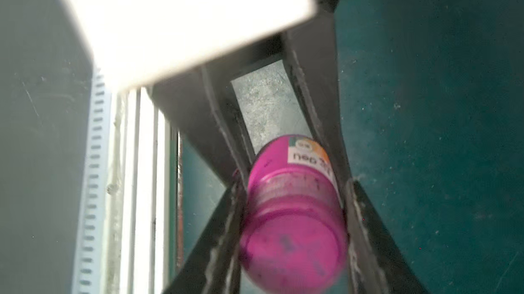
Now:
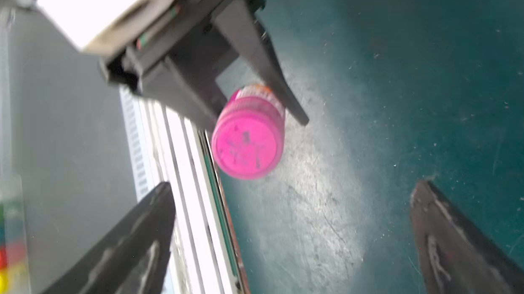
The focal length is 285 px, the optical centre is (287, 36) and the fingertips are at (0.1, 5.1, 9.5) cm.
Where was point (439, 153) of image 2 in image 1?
[438, 244]
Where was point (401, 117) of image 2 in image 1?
[407, 187]
